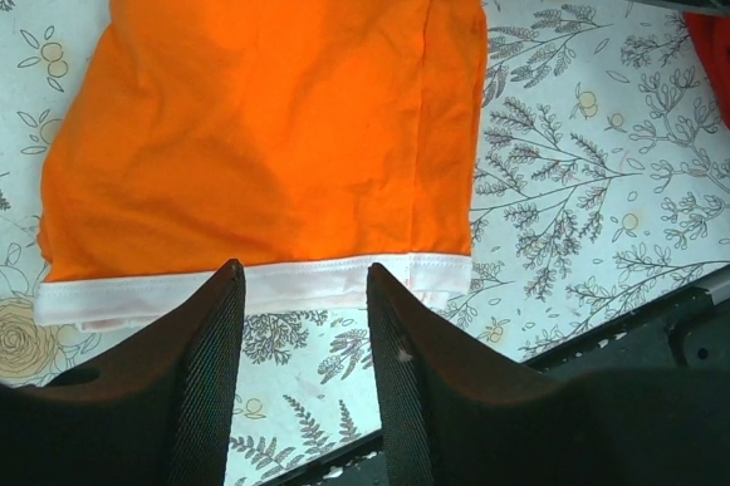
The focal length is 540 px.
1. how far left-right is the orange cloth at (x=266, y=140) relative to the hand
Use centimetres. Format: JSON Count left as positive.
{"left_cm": 1.9}
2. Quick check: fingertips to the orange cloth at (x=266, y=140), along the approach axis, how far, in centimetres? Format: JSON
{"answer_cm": 9.3}
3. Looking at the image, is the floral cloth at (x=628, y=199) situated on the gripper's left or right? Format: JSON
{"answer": "right"}
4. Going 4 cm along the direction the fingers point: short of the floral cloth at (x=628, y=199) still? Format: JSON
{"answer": true}
